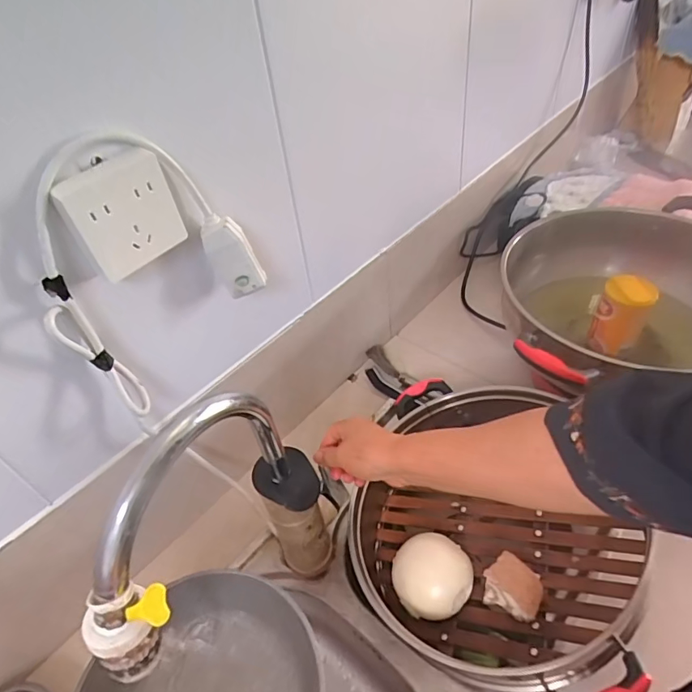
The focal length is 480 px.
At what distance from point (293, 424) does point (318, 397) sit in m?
0.063

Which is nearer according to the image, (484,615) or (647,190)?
(484,615)

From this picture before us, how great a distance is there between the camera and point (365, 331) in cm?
84.4

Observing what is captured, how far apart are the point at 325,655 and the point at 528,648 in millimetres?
298

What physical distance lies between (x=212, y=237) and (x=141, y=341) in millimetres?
136

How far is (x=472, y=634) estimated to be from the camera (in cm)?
55.8

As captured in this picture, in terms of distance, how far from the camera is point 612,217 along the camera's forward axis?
730 millimetres

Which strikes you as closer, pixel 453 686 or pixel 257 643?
pixel 257 643

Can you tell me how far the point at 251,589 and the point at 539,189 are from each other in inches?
34.36

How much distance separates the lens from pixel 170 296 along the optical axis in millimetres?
511

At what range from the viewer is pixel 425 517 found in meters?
0.676

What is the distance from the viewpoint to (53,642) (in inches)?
22.05

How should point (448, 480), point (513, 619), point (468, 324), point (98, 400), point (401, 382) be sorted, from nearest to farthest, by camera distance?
point (448, 480)
point (98, 400)
point (513, 619)
point (401, 382)
point (468, 324)

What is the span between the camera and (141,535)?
2.353 ft

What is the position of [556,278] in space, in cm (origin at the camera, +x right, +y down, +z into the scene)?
(34.1, -11.0, 78.1)

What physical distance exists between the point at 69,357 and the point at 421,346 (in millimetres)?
585

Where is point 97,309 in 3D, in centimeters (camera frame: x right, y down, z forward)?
(-23.4, -3.5, 45.4)

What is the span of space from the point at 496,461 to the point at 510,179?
2.544ft

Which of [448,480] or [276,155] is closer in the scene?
[448,480]

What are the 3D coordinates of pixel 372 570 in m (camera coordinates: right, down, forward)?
(0.036, 0.307, 0.657)

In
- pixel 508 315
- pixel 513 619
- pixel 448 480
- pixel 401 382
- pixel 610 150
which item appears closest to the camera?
pixel 448 480

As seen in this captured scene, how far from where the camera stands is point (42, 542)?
518mm

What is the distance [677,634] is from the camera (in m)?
0.524
